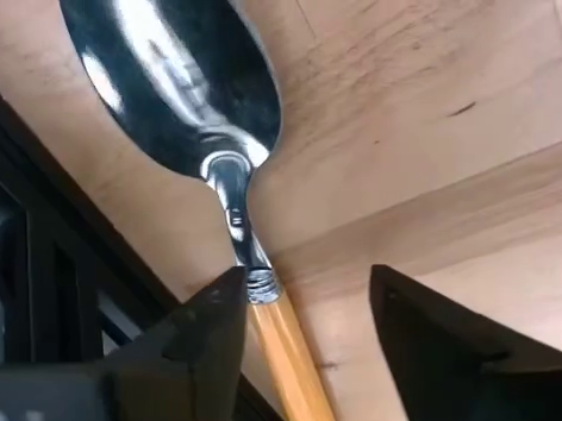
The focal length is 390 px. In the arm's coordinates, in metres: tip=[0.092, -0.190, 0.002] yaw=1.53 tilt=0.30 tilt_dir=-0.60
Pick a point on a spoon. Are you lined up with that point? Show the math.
Spoon: pixel (178, 71)
Spot straight below the gripper: (307, 261)
Gap right in the picture: about -0.031 m
Gap up in the picture: about 0.056 m
Picture right, in the arm's axes = (cos(yaw), sin(yaw)) = (cos(1.53), sin(1.53)) = (0.041, 0.999)
Picture up, in the arm's axes = (-sin(yaw), cos(yaw)) = (-0.999, 0.041)
Move = gap right * picture right + gap up * picture up = -0.031 * (0.041, 0.999) + 0.056 * (-0.999, 0.041) = (-0.057, -0.029) m
Goal = tip + move = (0.092, -0.190) + (-0.057, -0.029) = (0.035, -0.219) m
Length of the move = sqrt((-0.057)^2 + (-0.029)^2) = 0.064 m
Lined up (within 0.02 m)? 0.064 >= 0.02, so no
